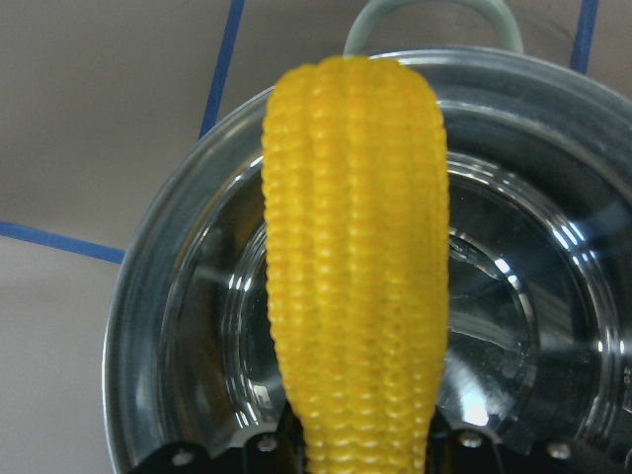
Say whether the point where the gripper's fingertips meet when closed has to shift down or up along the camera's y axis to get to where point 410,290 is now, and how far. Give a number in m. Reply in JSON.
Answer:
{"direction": "up", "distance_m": 0.044}

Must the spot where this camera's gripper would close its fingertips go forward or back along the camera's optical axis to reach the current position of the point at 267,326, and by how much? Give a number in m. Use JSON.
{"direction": "forward", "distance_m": 0.097}

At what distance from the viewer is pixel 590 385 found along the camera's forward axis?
0.23 m

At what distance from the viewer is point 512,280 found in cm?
25.1

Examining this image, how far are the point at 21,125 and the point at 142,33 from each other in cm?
12.0

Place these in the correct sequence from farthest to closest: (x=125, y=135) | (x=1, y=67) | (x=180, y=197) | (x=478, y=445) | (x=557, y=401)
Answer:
(x=1, y=67) → (x=125, y=135) → (x=557, y=401) → (x=180, y=197) → (x=478, y=445)

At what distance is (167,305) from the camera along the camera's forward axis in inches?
7.89

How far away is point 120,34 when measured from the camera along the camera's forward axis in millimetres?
346

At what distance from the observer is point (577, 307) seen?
0.751ft

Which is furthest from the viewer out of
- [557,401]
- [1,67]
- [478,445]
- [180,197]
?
[1,67]

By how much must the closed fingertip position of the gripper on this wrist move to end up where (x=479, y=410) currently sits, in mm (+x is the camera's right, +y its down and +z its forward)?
(76, 37, 90)

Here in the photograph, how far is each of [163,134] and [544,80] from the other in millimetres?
258

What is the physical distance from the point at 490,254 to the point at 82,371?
0.944ft

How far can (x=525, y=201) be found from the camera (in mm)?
222

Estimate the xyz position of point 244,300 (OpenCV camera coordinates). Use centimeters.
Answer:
(-4.2, 3.6, 25.3)

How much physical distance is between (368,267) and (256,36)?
0.27 meters

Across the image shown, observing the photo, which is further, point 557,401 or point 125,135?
point 125,135

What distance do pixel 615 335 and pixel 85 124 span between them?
0.37 m

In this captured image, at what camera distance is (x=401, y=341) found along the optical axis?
120 mm

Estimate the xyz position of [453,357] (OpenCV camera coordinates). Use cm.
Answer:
(7.5, 6.9, 25.8)

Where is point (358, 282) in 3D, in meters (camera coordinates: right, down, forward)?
(0.010, 0.012, 0.118)

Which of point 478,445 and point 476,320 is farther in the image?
point 476,320

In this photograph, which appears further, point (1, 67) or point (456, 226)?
point (1, 67)

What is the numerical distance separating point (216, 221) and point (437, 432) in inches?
5.01

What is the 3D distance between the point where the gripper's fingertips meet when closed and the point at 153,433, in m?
0.09

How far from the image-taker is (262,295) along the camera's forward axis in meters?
0.26

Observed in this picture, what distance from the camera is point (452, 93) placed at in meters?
0.18
